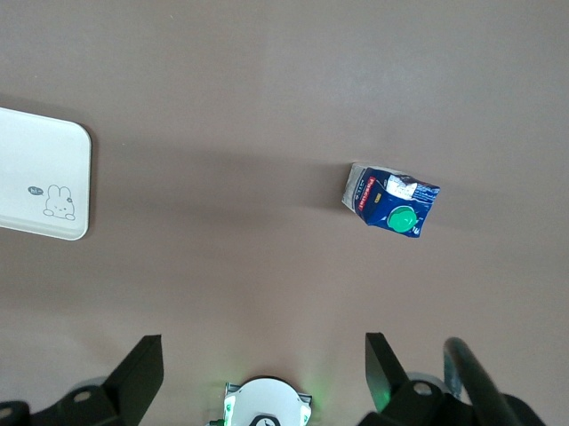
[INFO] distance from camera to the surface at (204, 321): 695 millimeters.
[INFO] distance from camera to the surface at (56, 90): 576 millimeters.
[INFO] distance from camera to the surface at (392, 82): 550 millimeters.
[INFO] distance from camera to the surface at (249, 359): 717 millimeters.
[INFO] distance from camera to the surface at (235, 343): 707 millimeters.
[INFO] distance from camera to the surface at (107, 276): 675 millimeters.
